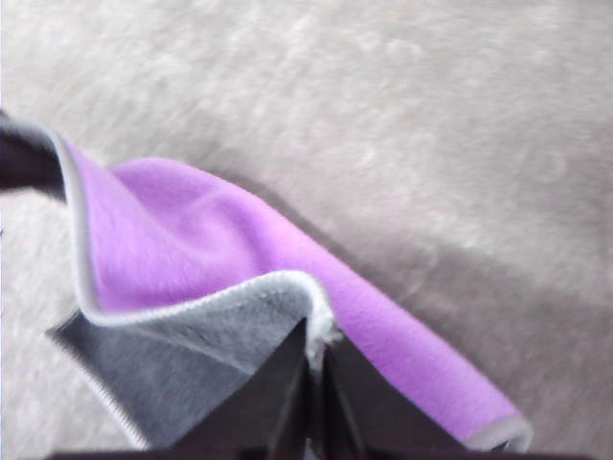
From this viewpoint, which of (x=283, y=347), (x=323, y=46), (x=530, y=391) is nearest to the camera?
(x=283, y=347)

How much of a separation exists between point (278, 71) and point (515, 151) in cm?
15.2

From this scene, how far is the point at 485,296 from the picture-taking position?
0.17m

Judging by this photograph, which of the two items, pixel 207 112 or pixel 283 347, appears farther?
pixel 207 112

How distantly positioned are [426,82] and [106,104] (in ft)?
0.83

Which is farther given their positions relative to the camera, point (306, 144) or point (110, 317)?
point (306, 144)

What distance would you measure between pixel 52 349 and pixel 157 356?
3.52 inches

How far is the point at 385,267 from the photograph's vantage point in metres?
0.19

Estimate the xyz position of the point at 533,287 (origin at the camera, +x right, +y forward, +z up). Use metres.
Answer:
(0.083, 0.165, -0.022)

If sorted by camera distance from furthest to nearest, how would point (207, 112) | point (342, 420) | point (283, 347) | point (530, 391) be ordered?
point (207, 112) → point (530, 391) → point (283, 347) → point (342, 420)

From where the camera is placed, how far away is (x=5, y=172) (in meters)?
0.19

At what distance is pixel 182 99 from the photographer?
0.994ft

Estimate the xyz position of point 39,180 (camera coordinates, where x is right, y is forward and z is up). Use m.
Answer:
(-0.126, 0.199, 0.022)

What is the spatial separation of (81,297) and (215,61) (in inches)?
7.69

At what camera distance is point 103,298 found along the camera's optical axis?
6.83 inches

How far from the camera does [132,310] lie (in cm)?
17.5

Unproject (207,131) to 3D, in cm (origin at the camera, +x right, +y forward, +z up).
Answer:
(-6.9, 27.9, 6.2)

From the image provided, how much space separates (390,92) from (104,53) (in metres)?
0.28

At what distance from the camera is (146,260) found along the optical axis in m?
0.19

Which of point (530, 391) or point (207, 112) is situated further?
point (207, 112)

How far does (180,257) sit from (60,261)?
0.15 m

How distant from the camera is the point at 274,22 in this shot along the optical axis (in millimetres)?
288

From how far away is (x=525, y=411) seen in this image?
152mm
